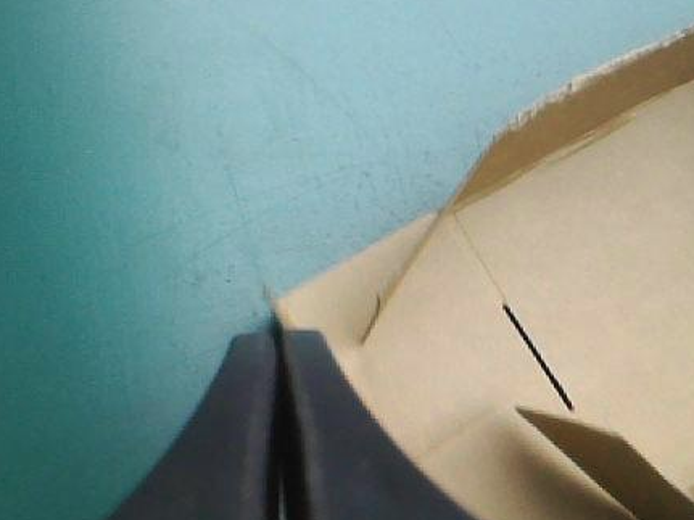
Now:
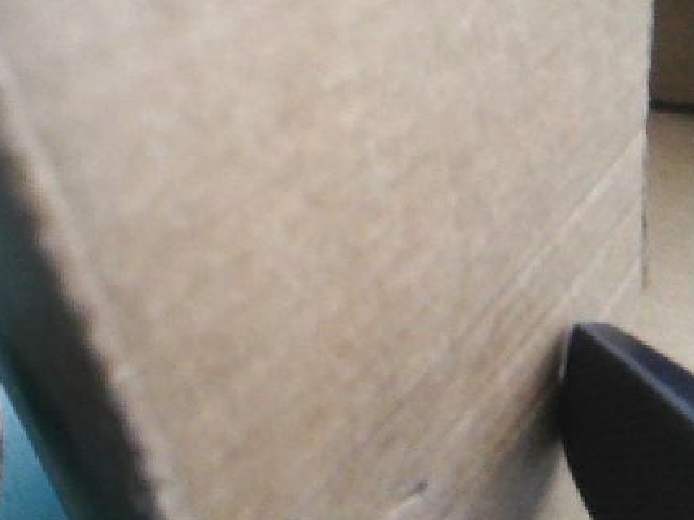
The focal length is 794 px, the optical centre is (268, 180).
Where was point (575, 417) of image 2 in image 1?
on the gripper
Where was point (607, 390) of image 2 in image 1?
on the gripper
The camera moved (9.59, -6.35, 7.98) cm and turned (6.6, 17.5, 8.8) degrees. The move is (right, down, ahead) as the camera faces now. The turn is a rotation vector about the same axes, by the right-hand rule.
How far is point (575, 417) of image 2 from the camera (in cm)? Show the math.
Match in image 1: it moves with the camera, so can't triangulate
Estimated depth ≈ 11.4 cm
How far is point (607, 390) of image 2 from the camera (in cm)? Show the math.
Match in image 1: it moves with the camera, so can't triangulate
Estimated depth ≈ 10.4 cm
